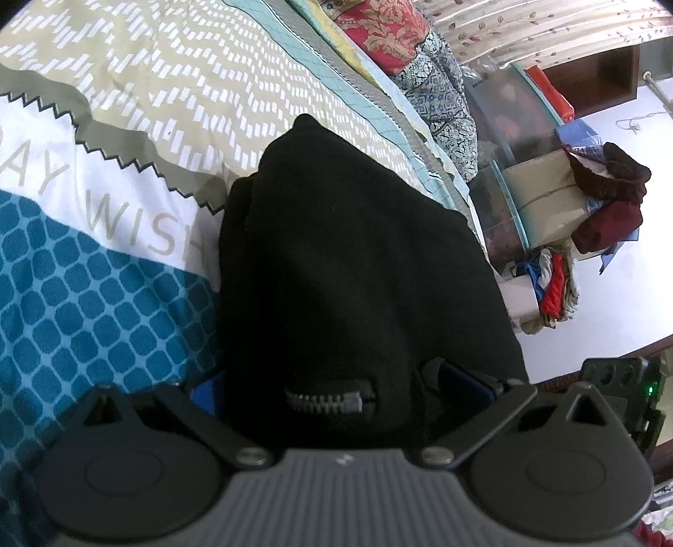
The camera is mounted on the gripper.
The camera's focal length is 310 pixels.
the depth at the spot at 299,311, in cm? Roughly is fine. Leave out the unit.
11
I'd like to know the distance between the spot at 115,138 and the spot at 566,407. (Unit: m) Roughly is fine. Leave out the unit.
0.20
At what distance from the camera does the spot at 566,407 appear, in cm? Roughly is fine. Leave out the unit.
7
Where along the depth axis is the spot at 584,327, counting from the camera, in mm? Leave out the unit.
1348
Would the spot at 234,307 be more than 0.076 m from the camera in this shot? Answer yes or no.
yes
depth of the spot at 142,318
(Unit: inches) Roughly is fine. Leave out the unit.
4
